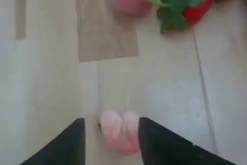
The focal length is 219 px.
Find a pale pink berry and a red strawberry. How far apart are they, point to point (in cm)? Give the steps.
Pale pink berry: at (120, 131), depth ≈ 13.4 cm
Red strawberry: at (190, 5), depth ≈ 14.3 cm
Gap in the image plane ≈ 9.4 cm
Depth gap = 14.3 - 13.4 = 0.9 cm
Straight-line distance = √(gap in the image plane² + depth gap²) = √(9.4² + 0.9²) = 9.4 cm
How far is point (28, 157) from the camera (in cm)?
15.8
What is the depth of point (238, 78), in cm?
15.4
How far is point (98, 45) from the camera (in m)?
0.172
